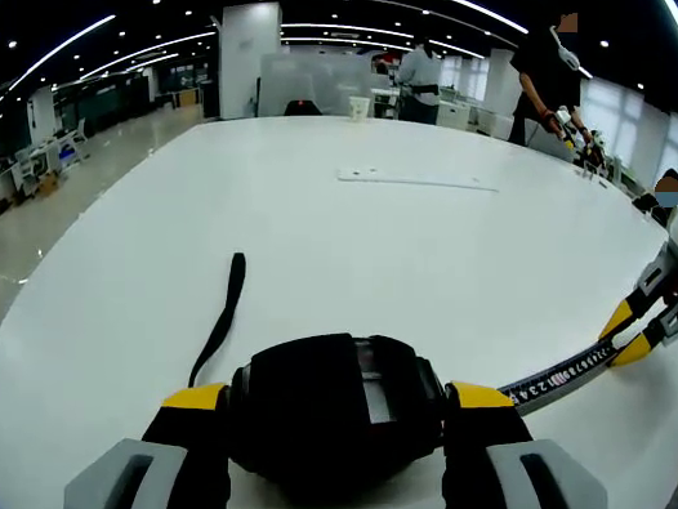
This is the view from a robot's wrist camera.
Report the point-to-point distance between the spot at pixel (175,74) and the spot at pixel (353,255). Report lengths in inches. Roughly is fine.
Approximately 250 inches

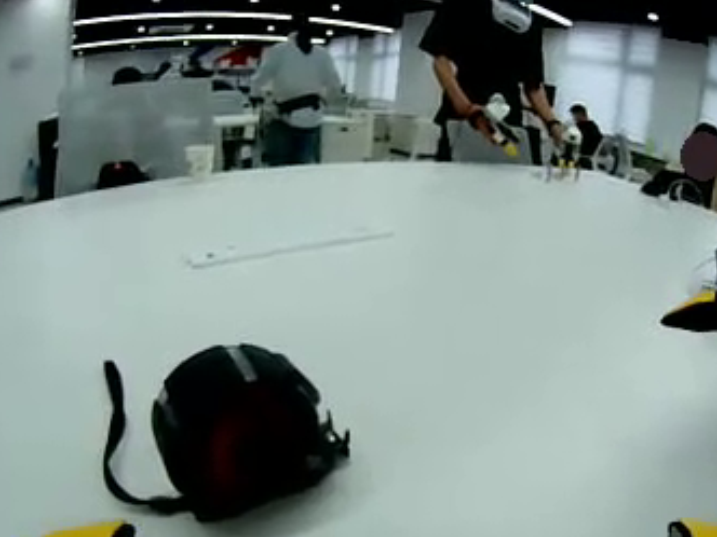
Report the point-to-point distance between the spot at pixel (163,29) and the spot at pixel (715,87). Report lengths in inches. Roughly is fine.
Approximately 300 inches

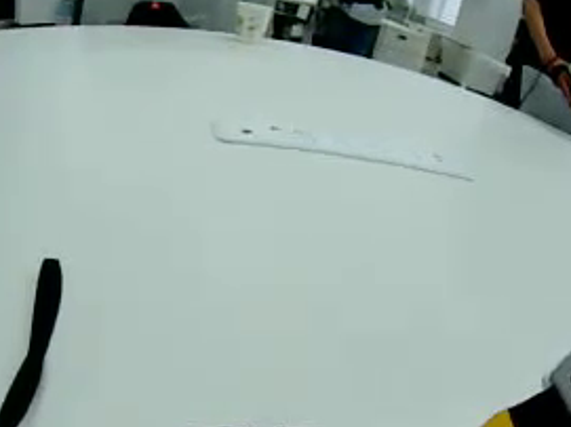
Report the point-to-point distance between the spot at pixel (451,318) and the spot at pixel (215,337). Report lengths in inches. Roughly is fine.
Approximately 6 inches

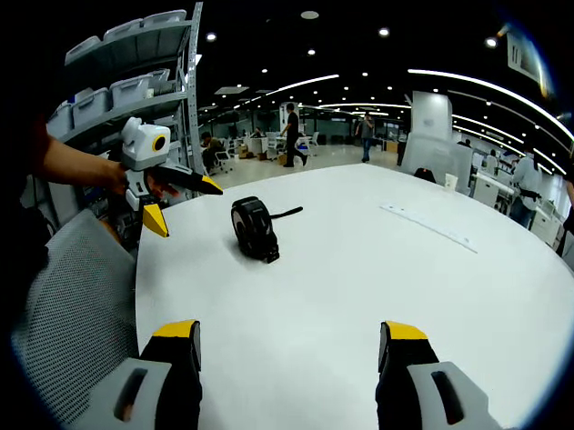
Report the point-to-point distance between the spot at pixel (235,118) and the spot at pixel (140,305). Report lengths in inches. Roughly is fine.
Approximately 251 inches

